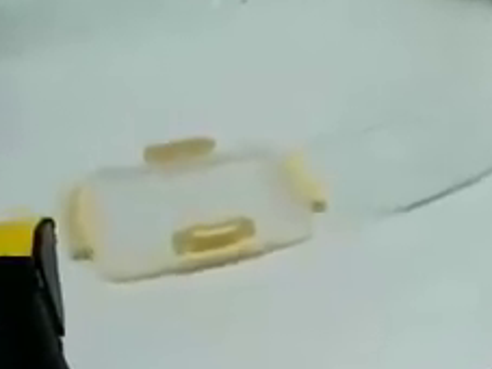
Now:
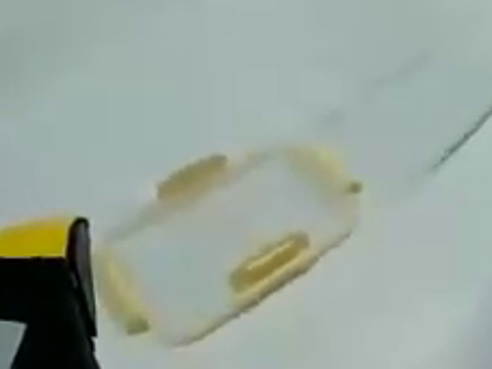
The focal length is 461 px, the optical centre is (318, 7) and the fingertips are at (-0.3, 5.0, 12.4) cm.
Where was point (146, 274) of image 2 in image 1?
[106, 215]
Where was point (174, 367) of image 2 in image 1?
[107, 298]
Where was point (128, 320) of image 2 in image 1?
[76, 247]
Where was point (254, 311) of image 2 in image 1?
[194, 275]
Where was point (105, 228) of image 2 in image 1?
[89, 170]
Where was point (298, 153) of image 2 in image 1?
[278, 161]
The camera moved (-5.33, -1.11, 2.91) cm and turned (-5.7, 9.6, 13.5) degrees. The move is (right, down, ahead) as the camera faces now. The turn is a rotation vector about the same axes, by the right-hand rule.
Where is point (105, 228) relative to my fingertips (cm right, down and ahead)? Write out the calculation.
In image 1: (89, 170)
Lens distortion: too large to triangulate
Depth ≈ 29.3 cm
Right of the camera ≈ -16.2 cm
Down from the camera ≈ 16.8 cm
From the fingertips = (right, down, depth) - fingertips = (-16.2, 16.8, 29.3) - (-0.3, 5.0, 12.4) = (-15.9, 11.8, 16.9) cm
Between the fingers? no
